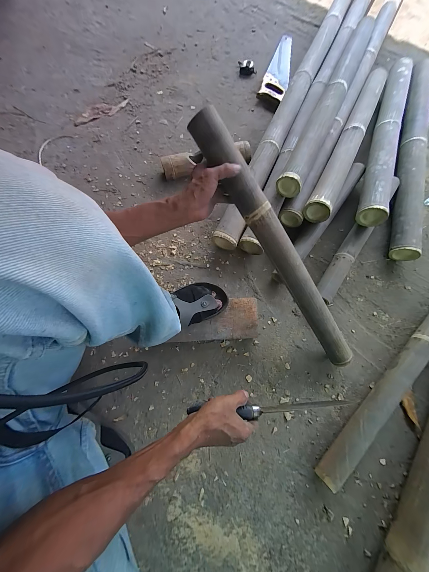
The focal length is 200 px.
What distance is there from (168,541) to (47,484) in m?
0.440

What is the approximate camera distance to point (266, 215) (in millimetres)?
432

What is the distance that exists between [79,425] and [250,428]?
390 millimetres

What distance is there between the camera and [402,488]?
0.535m

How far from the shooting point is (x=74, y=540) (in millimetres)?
216

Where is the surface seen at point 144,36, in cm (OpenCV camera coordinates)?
(-35.8, -127.1, 103.3)

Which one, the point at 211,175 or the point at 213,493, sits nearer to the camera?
the point at 211,175

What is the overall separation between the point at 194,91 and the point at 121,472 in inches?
53.33

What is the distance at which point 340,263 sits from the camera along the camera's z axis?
65.7cm

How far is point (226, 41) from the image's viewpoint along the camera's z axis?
107.7cm

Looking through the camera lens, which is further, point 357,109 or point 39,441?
point 357,109

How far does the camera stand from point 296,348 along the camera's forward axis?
63.8 cm

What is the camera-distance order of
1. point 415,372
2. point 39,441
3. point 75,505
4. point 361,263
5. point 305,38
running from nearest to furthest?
point 75,505
point 39,441
point 415,372
point 361,263
point 305,38

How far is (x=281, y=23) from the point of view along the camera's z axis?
1.155m

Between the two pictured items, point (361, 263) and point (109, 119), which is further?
point (109, 119)

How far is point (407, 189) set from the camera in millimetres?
738

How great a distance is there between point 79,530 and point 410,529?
0.712 m

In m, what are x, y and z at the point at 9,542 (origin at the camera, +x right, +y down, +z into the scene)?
(-0.210, 0.262, 0.208)

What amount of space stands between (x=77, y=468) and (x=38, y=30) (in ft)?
6.303

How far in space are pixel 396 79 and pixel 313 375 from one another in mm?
1342

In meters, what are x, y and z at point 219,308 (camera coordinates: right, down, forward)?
(0.015, 0.063, 0.571)

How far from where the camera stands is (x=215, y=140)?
0.386 meters

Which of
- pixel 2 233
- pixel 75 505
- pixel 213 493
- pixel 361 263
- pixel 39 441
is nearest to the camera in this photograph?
pixel 2 233
